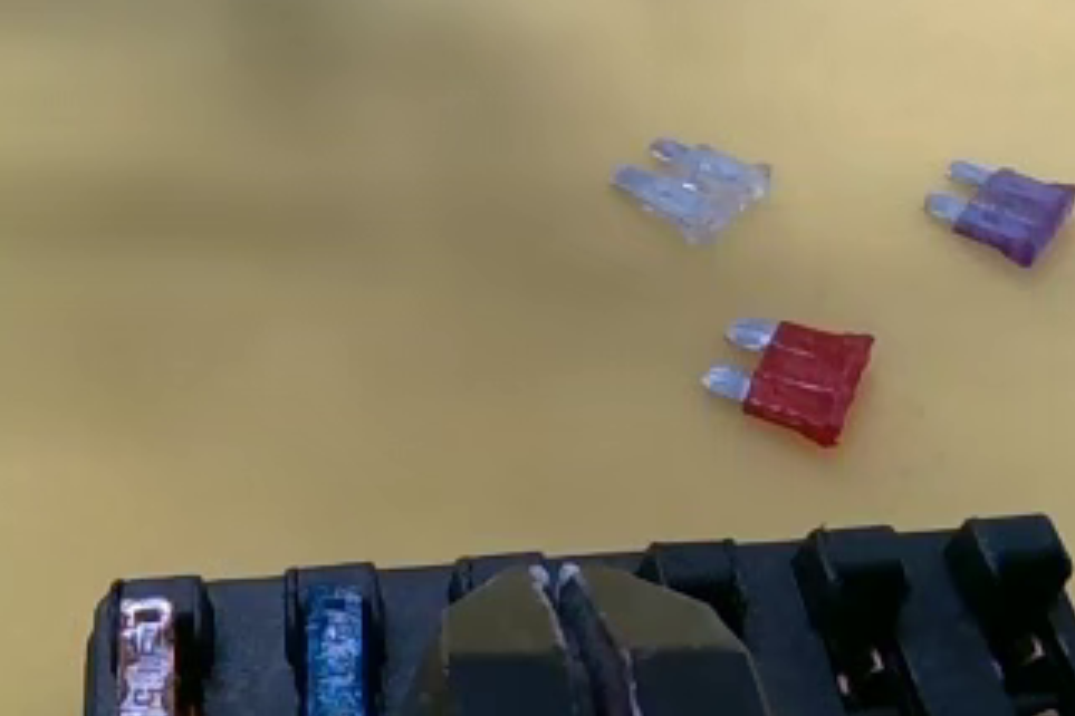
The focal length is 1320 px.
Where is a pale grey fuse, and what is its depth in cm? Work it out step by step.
Location: (694, 195)
Endpoints: (621, 165), (747, 210)
Apparent size = sqrt((747 - 621)^2 + (210 - 165)^2) = 134 px
Actual size: about 1.9 cm
Depth = focal length * actual size / apparent size = 1320 * 1.9 / 134 = 18.7 cm
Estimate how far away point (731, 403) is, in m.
0.162
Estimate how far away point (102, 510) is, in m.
0.146
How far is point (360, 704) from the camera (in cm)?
11.0
